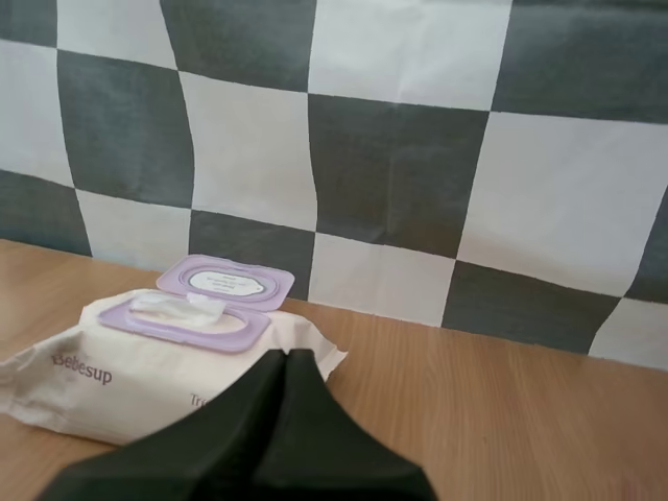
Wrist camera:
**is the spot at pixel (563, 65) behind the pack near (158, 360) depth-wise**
Yes.

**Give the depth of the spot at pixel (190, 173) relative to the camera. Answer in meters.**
Around 0.467 meters.

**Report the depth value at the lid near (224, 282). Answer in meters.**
Estimated at 0.361 meters.

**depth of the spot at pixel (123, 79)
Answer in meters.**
Approximately 0.439 meters.

